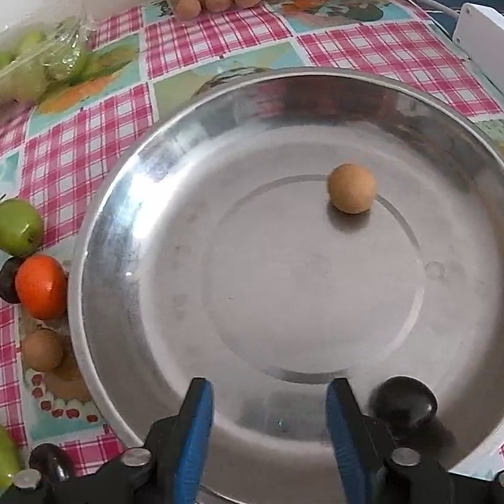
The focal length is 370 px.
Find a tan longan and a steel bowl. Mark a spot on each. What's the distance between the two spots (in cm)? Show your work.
Tan longan: at (350, 189), depth ~ 17.5 cm
Steel bowl: at (478, 219), depth ~ 17.2 cm
Offset across the image ~ 7.3 cm
Depth offset = 17.5 - 17.2 = 0.3 cm
Distance = sqrt(offset across the image**2 + depth offset**2) = sqrt(7.3**2 + 0.3**2) = 7.3 cm
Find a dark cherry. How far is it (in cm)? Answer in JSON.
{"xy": [406, 405], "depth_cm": 14.0}
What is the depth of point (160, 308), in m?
0.19
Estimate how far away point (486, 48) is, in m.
0.20
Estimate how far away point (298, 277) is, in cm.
18.6
